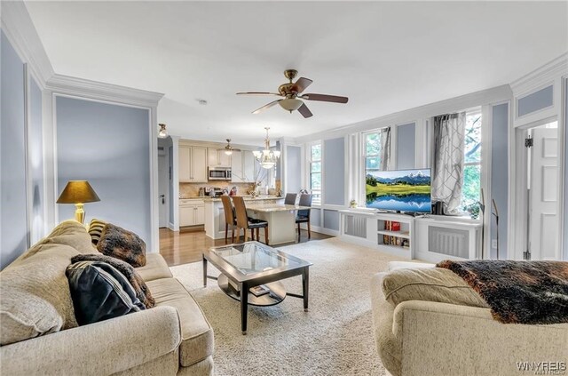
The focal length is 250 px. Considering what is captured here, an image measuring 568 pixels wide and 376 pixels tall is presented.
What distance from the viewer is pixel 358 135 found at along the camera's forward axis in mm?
5578

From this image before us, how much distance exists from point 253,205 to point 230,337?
12.5 ft

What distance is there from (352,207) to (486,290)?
4490mm

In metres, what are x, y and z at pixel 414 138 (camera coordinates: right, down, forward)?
(2.32, -0.89, 4.49)

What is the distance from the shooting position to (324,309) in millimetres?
2506

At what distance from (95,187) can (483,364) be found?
4.12m

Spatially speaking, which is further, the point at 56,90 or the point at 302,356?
the point at 56,90

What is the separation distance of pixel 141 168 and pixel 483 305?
3.96 meters

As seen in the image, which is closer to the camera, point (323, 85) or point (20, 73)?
point (20, 73)

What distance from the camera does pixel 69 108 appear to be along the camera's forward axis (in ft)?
10.4

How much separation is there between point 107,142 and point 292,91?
2.59 meters

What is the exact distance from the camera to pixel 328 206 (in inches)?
244

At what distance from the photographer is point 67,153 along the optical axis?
315cm

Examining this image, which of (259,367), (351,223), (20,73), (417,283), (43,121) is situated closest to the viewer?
(417,283)

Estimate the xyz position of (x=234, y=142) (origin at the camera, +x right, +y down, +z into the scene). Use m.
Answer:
(-1.51, -1.39, 7.71)

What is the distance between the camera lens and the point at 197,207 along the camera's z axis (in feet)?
23.2

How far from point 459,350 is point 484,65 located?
117 inches

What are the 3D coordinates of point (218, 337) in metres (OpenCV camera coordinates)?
(-0.54, 1.23, 2.08)

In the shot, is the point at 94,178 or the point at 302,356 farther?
the point at 94,178

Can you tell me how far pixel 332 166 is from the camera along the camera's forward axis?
6105mm

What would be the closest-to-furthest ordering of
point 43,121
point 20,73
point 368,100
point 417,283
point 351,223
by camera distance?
point 417,283 < point 20,73 < point 43,121 < point 368,100 < point 351,223

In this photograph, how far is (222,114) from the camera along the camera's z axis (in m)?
4.61

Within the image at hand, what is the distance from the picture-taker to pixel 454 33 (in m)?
2.12
